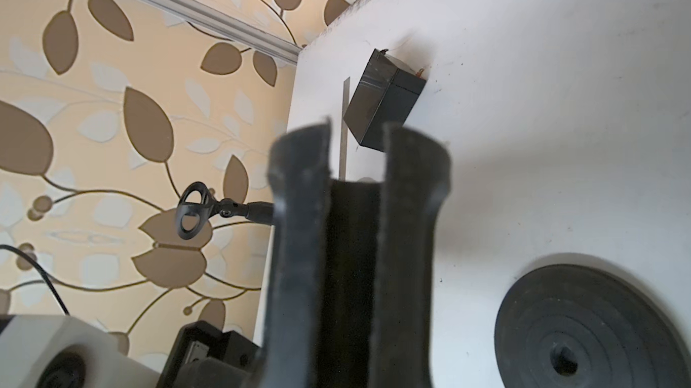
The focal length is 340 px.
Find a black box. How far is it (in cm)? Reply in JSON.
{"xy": [388, 91], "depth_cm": 39.7}
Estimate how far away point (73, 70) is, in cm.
64.4
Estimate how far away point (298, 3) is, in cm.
67.2
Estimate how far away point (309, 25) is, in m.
0.734
